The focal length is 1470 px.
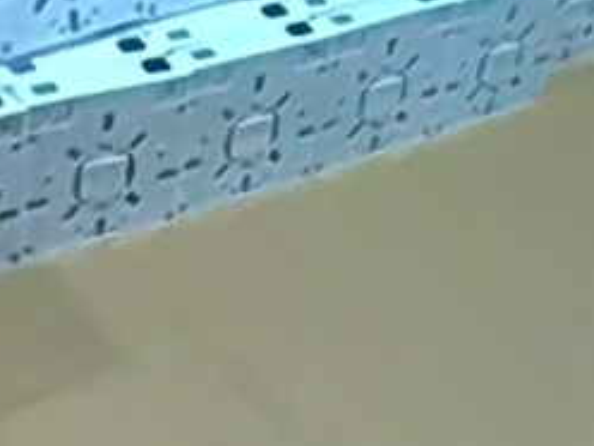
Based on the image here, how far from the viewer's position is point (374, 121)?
2.621 feet

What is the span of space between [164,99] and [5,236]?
98 millimetres

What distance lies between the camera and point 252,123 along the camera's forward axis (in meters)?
0.74

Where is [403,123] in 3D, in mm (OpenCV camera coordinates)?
(59, -55, 819)

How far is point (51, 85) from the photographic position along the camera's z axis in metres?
0.66

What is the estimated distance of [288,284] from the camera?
69.2cm

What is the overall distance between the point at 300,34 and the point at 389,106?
89 millimetres

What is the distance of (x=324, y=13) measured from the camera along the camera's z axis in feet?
2.46

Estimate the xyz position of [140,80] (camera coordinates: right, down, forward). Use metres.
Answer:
(-0.073, -0.066, 0.680)

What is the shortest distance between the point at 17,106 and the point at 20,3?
5.2 centimetres

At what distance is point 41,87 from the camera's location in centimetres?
65.8

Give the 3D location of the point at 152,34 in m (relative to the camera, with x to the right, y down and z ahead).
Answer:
(-0.071, -0.091, 0.713)

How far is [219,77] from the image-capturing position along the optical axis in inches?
27.87

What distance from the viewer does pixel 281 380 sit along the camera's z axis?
630 mm

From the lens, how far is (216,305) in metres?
0.68
